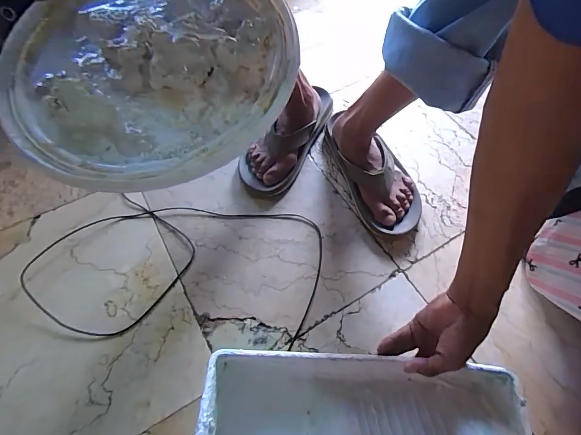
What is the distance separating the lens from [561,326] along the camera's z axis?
18.84 inches

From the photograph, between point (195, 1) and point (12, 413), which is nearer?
point (195, 1)

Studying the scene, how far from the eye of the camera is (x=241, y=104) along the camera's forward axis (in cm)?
20.5

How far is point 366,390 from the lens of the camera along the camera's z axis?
0.415 metres

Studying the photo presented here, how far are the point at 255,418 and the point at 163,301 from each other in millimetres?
219

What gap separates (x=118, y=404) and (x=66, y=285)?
0.200 meters

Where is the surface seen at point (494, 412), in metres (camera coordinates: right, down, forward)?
(0.236, 0.225, 0.391)

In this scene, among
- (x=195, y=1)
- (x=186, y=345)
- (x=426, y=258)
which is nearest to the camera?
(x=195, y=1)

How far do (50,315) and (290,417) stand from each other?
1.230ft

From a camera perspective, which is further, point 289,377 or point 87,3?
point 289,377

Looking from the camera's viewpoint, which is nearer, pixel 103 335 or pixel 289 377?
pixel 289 377

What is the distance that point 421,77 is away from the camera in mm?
374

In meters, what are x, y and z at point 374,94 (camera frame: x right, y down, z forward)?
(0.127, -0.185, 0.506)

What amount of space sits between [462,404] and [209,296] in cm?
36.2

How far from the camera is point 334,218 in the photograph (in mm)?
592

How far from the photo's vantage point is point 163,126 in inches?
8.00

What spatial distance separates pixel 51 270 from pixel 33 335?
0.323 ft

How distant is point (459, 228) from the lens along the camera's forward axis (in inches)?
22.76

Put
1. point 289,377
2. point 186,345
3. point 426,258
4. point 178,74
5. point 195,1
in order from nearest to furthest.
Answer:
1. point 178,74
2. point 195,1
3. point 289,377
4. point 186,345
5. point 426,258

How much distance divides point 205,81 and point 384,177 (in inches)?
16.14

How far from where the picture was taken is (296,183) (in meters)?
0.624

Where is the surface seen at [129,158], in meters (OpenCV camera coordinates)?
(-0.088, -0.033, 0.196)

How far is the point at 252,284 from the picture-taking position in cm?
54.3
